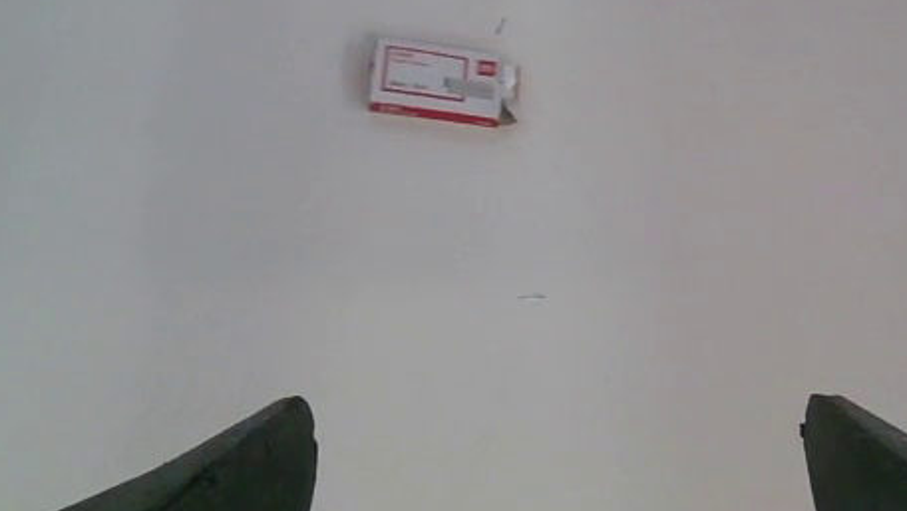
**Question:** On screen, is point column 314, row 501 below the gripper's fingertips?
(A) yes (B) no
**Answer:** A

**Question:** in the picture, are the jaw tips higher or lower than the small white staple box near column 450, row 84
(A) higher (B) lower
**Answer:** B

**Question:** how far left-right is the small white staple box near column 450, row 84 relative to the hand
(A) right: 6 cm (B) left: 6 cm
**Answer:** B

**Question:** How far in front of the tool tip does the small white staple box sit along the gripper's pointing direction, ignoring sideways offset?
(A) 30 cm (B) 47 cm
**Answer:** A

